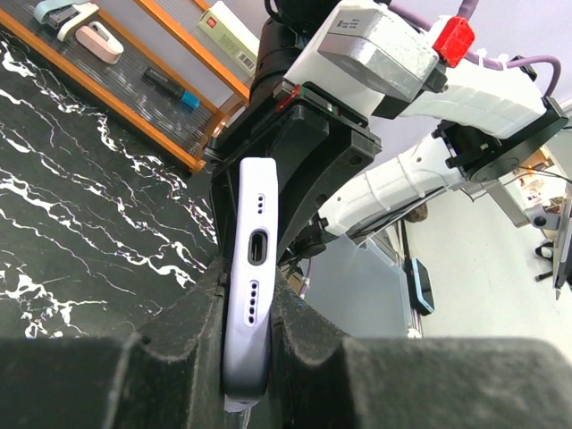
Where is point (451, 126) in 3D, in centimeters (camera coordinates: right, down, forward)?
(20.6, -11.0, 50.1)

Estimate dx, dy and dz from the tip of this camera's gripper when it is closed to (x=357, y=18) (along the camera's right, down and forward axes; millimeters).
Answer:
(47, -107, 28)

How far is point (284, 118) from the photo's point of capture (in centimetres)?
20.8

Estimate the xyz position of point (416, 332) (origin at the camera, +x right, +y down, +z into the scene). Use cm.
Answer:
(32.3, 29.2, 98.5)

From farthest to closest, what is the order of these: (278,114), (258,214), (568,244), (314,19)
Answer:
(568,244) > (314,19) > (278,114) > (258,214)

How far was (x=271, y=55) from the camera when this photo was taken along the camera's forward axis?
0.266 metres

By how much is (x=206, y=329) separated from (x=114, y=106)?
559mm

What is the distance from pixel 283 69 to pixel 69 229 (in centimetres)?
33.2

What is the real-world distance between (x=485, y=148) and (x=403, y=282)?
0.658 metres

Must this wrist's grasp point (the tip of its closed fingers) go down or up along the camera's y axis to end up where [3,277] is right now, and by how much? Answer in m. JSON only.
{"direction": "down", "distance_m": 0.044}

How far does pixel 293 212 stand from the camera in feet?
0.790

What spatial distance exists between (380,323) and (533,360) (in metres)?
0.897

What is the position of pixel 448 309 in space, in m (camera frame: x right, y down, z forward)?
(0.892, 0.528, 2.209)

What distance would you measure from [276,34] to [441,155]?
31.3cm

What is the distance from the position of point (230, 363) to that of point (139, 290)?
0.416 metres

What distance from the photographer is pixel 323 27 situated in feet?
0.646

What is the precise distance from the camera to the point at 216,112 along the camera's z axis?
0.744 m

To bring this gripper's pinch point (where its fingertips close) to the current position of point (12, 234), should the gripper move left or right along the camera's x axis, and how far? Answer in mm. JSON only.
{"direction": "left", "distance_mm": 274}

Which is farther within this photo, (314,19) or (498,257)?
(498,257)

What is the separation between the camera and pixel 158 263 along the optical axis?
50.6 cm

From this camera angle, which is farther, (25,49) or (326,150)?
(25,49)

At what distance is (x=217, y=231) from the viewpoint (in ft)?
0.878

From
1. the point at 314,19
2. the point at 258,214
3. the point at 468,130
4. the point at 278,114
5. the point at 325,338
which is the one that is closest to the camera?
the point at 325,338

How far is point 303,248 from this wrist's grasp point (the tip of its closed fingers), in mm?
458

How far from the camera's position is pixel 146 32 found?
68.2cm

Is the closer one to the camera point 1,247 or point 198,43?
point 1,247

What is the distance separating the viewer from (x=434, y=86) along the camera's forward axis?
0.190m
